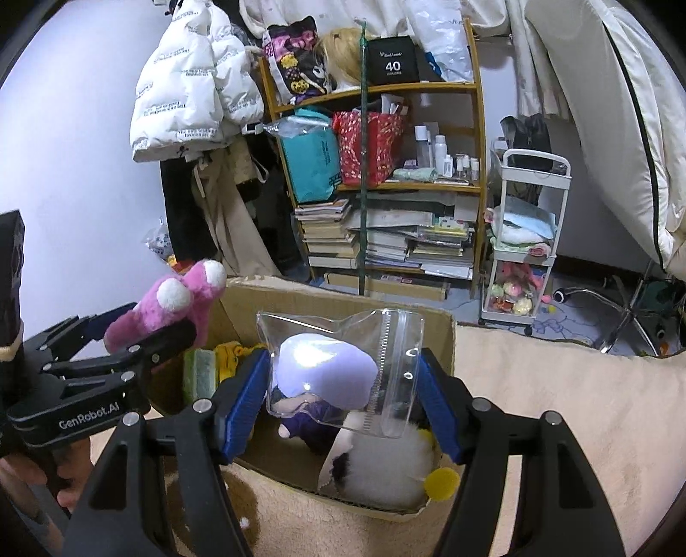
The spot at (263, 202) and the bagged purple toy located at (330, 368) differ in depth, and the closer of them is the bagged purple toy located at (330, 368).
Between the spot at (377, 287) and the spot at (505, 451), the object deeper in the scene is the spot at (377, 287).
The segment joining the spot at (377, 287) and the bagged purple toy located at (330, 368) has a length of 964 millimeters.
